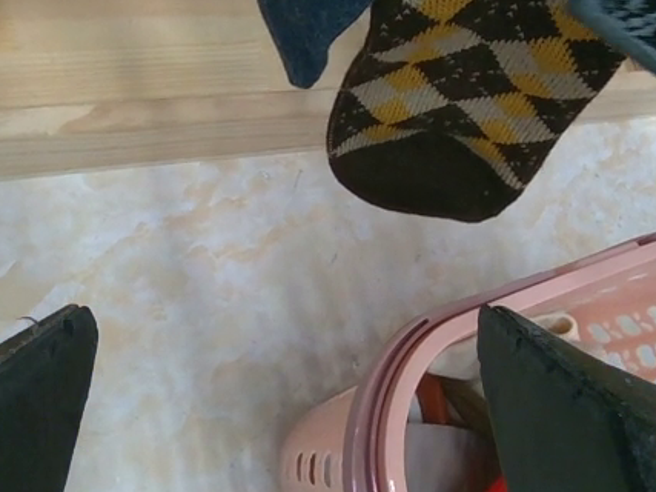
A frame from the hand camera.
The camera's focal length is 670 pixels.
Query: Need depth of the surface at (189,262) from the camera.
[A] 15.1in
[B] 8.2in
Result: A
Query: Tell me the distance from the viewpoint to the surface at (119,128).
[A] 13.4in
[B] 26.5in
[C] 52.5in
Result: A
Query: How far into the scene is the surface at (347,156), counting from the camera?
[A] 9.5in
[B] 20.7in
Result: A
Query: Looking at this photo, what's the depth of the surface at (174,16)?
[A] 31.7in
[B] 16.8in
[C] 8.9in
Result: B
